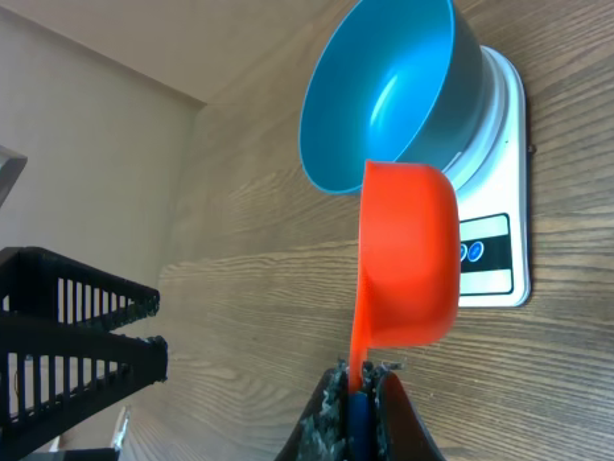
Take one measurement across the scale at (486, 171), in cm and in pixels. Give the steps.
True span ≈ 19.3 cm
Edges: (486, 46), (486, 305)
Span in the image = 305 − 46 = 259 px
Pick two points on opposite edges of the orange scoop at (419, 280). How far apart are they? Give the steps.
True span ≈ 2.3 cm
Edges: (358, 276), (458, 283)
Span in the image = √((458 − 358)² + (283 − 276)²) = 100 px
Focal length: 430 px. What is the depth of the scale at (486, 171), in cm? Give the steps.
Distance = focal length × true span / span in the image = 430 × 19.3 / 259 = 32.0 cm
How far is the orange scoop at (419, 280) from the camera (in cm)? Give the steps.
Distance = focal length × true span / span in the image = 430 × 2.3 / 100 = 9.9 cm
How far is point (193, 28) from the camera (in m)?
0.715
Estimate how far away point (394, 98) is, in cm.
38.3
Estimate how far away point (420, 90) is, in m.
0.360
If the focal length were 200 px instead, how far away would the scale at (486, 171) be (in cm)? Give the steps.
Distance = focal length × true span / span in the image = 200 × 19.3 / 259 = 14.9 cm
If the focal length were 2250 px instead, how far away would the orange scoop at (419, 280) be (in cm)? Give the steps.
Distance = focal length × true span / span in the image = 2250 × 2.3 / 100 = 51.8 cm
